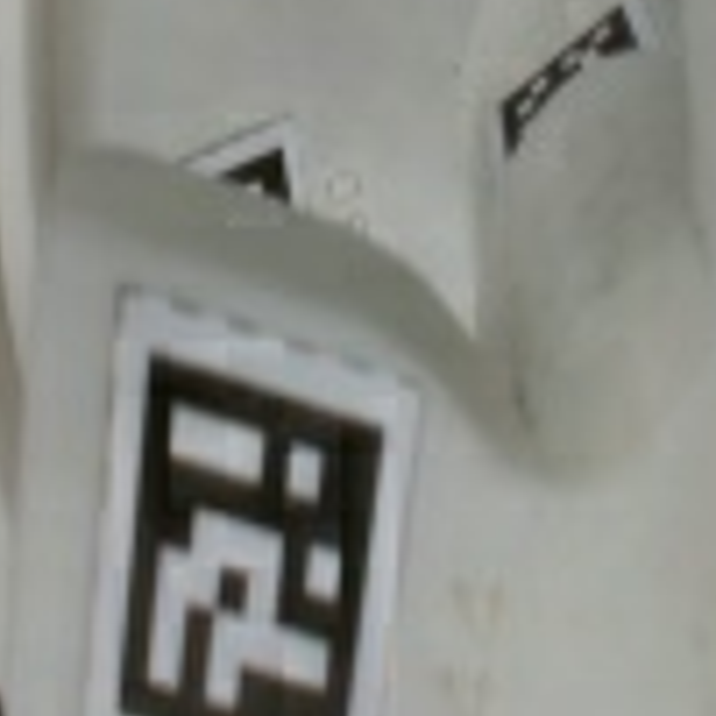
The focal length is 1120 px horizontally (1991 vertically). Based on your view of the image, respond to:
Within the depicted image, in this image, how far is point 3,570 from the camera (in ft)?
0.64

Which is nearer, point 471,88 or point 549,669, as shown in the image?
point 549,669

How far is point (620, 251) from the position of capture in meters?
0.11

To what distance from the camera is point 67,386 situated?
92 mm

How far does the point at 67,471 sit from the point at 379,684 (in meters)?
0.03

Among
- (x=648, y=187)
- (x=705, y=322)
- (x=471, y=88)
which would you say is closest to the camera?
(x=705, y=322)

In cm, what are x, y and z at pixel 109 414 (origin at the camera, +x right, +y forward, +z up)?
(-2.0, 9.2, -0.3)

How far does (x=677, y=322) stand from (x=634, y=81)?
4.4 cm

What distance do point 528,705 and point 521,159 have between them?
0.05 meters

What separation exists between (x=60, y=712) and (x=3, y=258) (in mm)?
106

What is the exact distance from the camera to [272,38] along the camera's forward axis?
0.648 ft

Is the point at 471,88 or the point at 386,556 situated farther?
the point at 471,88

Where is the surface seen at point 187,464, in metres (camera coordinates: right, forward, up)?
(-0.014, 0.093, -0.005)

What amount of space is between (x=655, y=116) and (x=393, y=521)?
0.162ft

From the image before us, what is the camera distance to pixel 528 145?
0.14 meters

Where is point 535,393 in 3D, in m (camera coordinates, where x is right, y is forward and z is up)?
(0.016, 0.102, -0.002)

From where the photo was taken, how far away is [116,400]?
0.09 m

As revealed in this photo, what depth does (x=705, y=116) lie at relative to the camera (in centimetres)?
8.9

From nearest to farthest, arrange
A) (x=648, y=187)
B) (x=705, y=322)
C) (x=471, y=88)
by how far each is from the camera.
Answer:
1. (x=705, y=322)
2. (x=648, y=187)
3. (x=471, y=88)

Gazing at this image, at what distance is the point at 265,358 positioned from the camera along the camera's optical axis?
0.299 ft

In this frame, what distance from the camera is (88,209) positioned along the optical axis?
3.53 inches

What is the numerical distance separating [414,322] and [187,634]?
0.080 feet

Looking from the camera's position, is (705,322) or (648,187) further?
(648,187)
